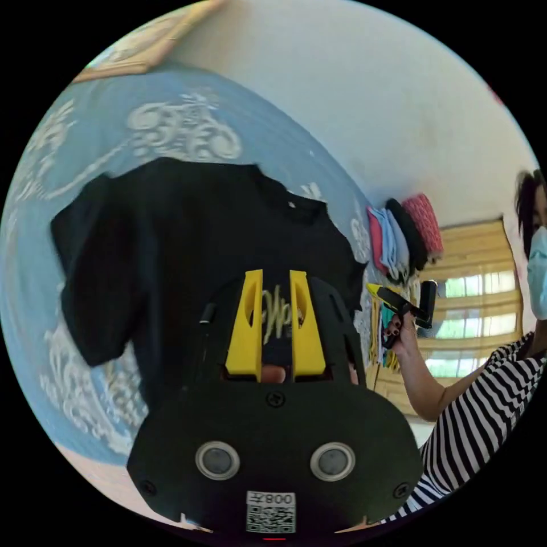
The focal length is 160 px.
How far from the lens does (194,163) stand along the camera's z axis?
19.9 centimetres

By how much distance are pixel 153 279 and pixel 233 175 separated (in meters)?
0.217

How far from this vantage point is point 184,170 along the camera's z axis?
188 millimetres

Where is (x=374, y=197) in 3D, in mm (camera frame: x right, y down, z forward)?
(585, -480, 783)

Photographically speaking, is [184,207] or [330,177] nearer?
[184,207]

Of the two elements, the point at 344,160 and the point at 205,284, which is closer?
the point at 205,284

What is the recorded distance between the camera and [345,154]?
1.837 ft

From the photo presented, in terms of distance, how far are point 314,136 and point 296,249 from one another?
0.524 metres

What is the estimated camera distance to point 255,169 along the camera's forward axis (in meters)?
0.279

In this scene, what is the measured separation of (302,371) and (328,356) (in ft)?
0.046

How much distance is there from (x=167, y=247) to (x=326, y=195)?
1.543ft

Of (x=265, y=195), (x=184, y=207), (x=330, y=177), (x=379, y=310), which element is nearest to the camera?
(x=184, y=207)

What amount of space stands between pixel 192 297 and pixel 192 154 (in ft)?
0.764

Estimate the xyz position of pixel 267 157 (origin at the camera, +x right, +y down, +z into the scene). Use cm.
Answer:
(-2.3, -27.4, 30.5)

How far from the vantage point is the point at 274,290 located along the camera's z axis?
27.9 cm

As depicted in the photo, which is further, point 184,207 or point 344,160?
point 344,160

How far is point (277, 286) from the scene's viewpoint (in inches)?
11.24

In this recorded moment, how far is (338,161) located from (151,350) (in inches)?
35.03

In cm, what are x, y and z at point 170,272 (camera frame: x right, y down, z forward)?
(-13.7, -0.6, 17.8)

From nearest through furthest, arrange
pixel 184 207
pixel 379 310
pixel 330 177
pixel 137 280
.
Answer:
pixel 137 280, pixel 184 207, pixel 330 177, pixel 379 310

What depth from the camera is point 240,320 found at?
0.081 metres

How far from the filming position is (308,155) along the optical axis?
0.419 m

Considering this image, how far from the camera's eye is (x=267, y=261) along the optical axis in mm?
283
